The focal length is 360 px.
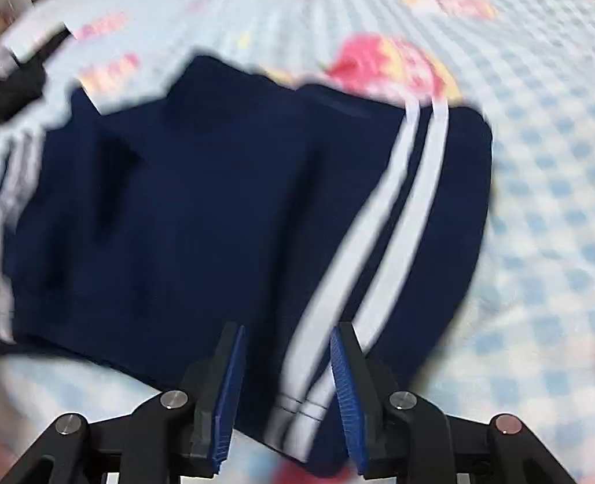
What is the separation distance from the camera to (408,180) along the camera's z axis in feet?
0.648

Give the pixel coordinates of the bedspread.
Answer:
[576,142]

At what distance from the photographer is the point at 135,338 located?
149 millimetres

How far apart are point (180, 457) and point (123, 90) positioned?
1.375ft

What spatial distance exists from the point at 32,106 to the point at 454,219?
0.554 metres

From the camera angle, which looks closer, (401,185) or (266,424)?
(266,424)

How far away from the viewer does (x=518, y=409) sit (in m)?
0.128

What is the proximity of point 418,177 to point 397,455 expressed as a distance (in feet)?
0.543

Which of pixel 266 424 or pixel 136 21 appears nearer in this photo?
pixel 266 424

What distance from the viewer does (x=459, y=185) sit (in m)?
0.192

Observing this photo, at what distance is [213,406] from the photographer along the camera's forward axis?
0.239ft

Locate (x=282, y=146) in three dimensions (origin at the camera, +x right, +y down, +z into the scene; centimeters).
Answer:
(-0.8, -5.4, 19.8)

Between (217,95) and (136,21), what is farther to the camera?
(136,21)

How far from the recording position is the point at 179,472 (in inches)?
2.33

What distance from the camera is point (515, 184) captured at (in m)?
0.212

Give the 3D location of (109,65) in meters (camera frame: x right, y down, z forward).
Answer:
(-0.285, -0.272, 0.444)

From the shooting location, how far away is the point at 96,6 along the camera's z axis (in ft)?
2.628

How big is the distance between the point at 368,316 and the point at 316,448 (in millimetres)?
63
